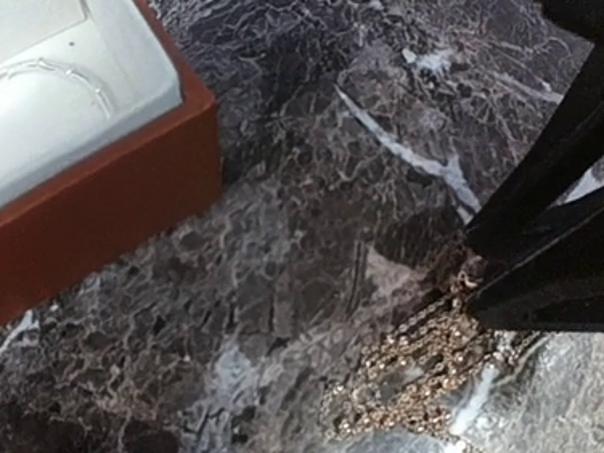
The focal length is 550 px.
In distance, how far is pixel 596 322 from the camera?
12.5cm

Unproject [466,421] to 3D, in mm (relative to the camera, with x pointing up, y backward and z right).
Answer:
(-57, -151, 48)

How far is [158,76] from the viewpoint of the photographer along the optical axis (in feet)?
0.370

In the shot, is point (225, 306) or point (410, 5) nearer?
point (225, 306)

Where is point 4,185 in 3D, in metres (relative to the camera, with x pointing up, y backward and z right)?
(0.007, -0.094, -0.056)

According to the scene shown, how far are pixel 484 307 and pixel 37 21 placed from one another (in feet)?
0.525

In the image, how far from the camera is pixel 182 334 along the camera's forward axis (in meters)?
0.150

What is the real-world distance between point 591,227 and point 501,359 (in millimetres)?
68

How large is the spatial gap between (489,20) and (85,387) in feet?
0.626

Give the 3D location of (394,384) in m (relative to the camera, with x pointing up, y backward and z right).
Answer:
(-0.045, -0.152, 0.026)

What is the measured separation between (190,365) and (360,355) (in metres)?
0.048

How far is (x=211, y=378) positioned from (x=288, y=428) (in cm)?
2.5

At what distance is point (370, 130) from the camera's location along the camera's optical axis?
0.175m

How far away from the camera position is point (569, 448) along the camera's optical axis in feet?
0.494

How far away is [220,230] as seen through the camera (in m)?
0.160

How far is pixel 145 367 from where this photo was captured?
146 mm

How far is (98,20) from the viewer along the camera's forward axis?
0.153m

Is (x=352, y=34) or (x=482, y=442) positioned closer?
(x=482, y=442)

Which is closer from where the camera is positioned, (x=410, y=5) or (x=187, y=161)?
(x=187, y=161)

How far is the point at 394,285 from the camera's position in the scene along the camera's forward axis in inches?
6.33

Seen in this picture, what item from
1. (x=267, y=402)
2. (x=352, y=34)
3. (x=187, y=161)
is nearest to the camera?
(x=187, y=161)

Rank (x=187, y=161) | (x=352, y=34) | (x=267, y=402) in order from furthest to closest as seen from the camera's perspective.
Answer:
(x=352, y=34), (x=267, y=402), (x=187, y=161)

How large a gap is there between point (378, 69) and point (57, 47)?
11.0 centimetres
